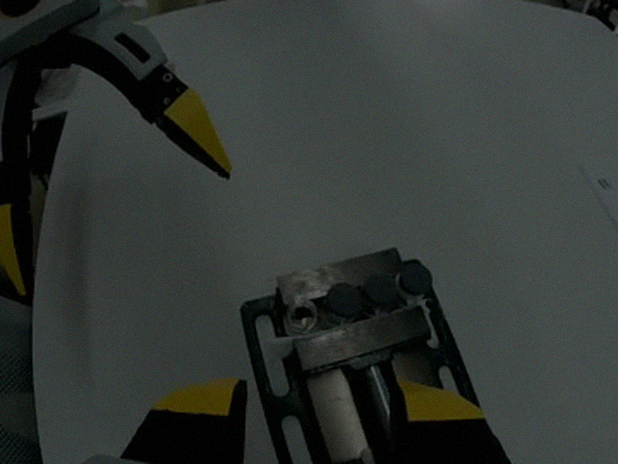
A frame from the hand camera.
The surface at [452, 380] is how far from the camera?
I'd say 9.0 inches.

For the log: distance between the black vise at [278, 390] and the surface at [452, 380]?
roughly 4.7 inches

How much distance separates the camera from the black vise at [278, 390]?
8.8 inches.

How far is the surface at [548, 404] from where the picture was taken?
About 8.4 inches from the camera.

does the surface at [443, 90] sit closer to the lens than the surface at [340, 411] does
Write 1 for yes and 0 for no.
0

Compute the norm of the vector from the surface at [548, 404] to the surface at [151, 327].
About 12.1 inches apart.

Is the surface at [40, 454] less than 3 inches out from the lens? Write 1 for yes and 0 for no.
0

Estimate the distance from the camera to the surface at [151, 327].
It's about 9.6 inches away.

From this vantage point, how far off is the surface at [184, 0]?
It's 79.0 inches away.

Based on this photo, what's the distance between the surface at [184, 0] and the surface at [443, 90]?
roughly 93.0 inches

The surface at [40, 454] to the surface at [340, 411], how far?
Best guess: 9.8 inches.

